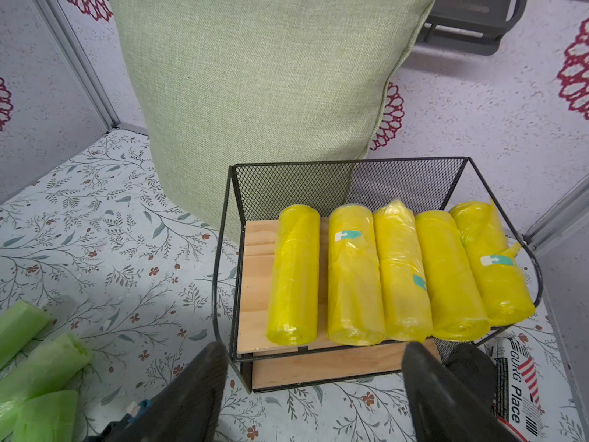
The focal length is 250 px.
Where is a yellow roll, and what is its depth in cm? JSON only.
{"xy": [357, 319], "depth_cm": 21.4}
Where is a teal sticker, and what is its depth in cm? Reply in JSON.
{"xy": [489, 260], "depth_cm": 25.8}
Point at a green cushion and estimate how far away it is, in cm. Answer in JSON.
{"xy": [258, 80], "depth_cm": 30.0}
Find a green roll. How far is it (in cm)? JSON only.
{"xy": [48, 413], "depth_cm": 29.0}
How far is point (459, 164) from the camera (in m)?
0.322
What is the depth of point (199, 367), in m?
0.079
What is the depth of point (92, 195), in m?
0.561
